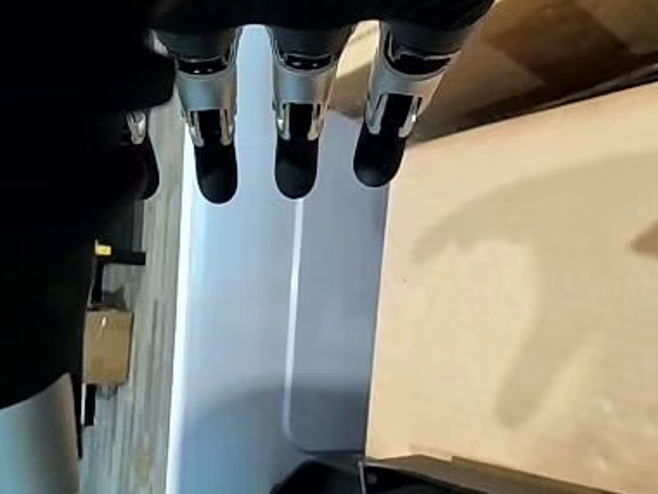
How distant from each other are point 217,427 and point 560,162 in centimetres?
24.8

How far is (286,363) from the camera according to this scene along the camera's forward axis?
36.5 centimetres

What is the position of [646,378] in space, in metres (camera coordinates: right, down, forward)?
(0.126, 0.053, 0.230)

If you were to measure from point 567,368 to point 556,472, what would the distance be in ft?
0.153

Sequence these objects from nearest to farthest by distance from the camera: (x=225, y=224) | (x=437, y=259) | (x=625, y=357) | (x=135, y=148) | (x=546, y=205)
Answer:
(x=135, y=148) < (x=625, y=357) < (x=546, y=205) < (x=437, y=259) < (x=225, y=224)

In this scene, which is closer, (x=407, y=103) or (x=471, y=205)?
(x=407, y=103)

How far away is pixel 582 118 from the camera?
0.260 meters

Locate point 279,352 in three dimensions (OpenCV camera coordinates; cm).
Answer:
(-3.3, 7.1, 36.3)

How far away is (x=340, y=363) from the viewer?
15.05 inches

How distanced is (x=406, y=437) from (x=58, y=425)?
0.270 metres

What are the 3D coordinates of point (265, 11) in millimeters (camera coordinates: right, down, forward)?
(-10, -35, 85)

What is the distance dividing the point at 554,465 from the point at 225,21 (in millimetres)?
240

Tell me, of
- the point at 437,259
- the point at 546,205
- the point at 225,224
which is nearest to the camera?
the point at 546,205

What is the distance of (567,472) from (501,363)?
0.178 ft

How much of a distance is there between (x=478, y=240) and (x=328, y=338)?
135 mm

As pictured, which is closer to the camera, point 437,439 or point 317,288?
point 437,439

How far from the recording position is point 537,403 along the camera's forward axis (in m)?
0.259

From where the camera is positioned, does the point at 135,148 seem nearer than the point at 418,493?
Yes

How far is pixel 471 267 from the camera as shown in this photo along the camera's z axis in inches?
11.43

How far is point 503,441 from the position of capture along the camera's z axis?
26.8cm

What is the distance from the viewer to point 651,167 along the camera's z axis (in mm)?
239

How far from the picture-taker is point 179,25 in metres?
0.091

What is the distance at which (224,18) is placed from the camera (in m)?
0.086
